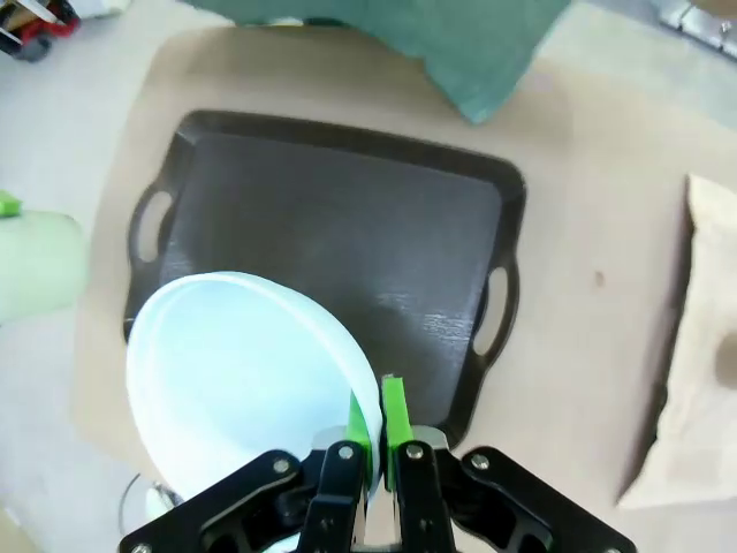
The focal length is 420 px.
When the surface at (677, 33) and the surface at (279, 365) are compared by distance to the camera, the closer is the surface at (279, 365).
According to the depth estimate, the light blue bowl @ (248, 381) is 165 millimeters from the camera.
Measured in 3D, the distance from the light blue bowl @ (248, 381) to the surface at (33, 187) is 2194 millimeters.
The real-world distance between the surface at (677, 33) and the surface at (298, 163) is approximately 1742 millimeters.
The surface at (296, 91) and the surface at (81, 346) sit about 432 millimeters from each other.
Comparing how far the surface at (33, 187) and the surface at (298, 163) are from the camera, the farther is the surface at (33, 187).
